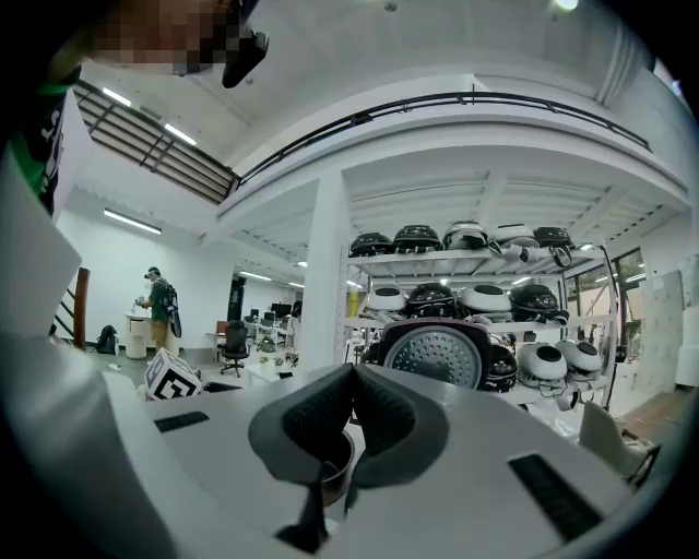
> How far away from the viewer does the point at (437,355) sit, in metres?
0.35 m.
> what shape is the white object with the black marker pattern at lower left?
It's a cube.
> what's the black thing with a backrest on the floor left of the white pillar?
It's a black office chair.
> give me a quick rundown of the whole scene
It's a fisheye view of a bright white workspace with an upper level behind railings, and dark gripper fingers in the foreground. A white rack in the middle holds rows of black and white rounded devices. Someone with a backpack stands at the left in the background, with desks and an office chair further back.
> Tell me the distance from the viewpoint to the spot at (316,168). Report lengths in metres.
1.38 m.
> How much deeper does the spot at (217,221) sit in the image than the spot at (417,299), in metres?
1.33 m.
